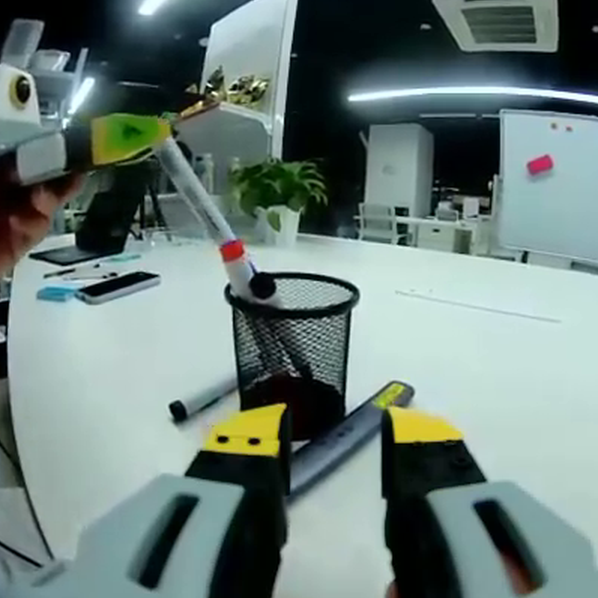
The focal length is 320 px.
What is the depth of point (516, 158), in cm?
111.4
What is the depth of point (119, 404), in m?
0.185
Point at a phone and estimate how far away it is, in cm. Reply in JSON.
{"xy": [113, 287], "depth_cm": 42.9}
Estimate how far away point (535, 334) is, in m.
0.370
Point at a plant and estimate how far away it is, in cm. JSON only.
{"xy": [274, 182], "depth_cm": 97.8}
